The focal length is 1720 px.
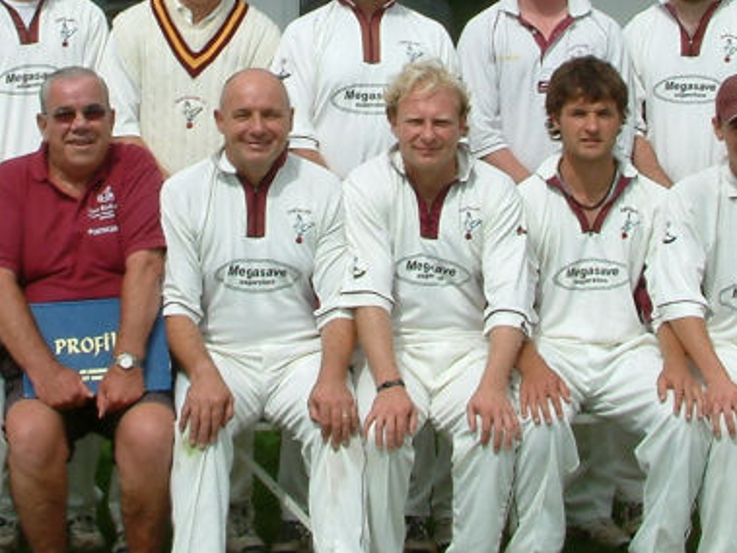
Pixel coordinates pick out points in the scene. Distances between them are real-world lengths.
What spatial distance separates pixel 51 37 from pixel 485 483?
2.06 metres

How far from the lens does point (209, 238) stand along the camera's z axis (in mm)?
4911

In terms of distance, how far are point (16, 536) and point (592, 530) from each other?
6.14ft

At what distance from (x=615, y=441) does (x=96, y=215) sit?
1.94 meters

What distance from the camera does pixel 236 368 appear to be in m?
4.89

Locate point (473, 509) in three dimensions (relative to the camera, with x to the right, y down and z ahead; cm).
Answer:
(29, 63, 469)

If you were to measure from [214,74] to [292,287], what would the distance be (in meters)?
0.87

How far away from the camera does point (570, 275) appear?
5.10 m

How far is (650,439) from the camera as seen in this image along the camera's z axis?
191 inches

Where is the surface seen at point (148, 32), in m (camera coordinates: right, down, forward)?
(-0.70, -0.78, 5.48)

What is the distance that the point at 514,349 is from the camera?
4812mm

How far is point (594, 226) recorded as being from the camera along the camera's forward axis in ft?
16.7

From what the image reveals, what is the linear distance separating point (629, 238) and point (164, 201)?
1379 mm

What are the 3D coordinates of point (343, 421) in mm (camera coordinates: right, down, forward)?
(-68, 391, 4626)

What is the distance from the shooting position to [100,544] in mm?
5510

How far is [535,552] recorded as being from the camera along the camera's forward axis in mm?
4698

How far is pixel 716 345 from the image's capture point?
16.9 feet

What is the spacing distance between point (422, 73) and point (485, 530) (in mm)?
1300
